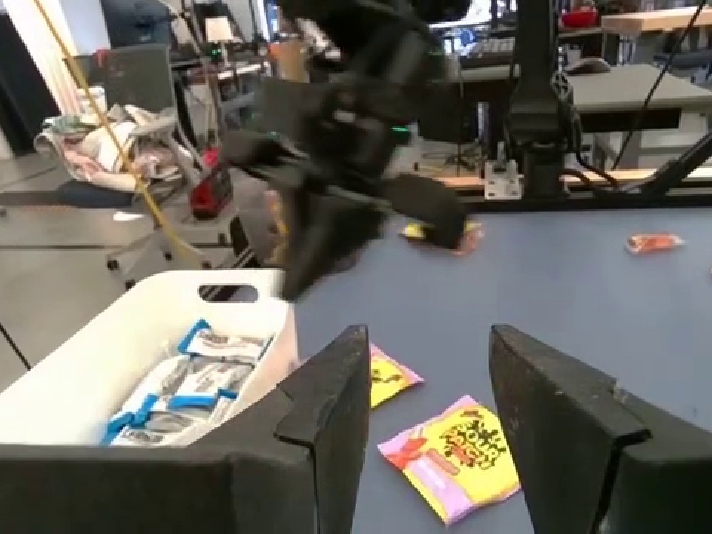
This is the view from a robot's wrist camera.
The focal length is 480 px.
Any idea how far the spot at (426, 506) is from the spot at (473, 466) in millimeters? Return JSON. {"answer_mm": 38}
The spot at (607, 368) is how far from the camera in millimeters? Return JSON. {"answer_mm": 360}
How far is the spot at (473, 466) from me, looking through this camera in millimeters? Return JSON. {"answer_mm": 293}
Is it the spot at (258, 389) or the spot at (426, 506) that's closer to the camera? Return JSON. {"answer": "spot at (426, 506)"}
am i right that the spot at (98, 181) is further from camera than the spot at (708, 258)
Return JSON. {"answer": true}
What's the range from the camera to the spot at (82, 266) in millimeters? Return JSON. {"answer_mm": 2846}
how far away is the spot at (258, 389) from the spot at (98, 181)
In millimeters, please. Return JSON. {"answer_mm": 2316}
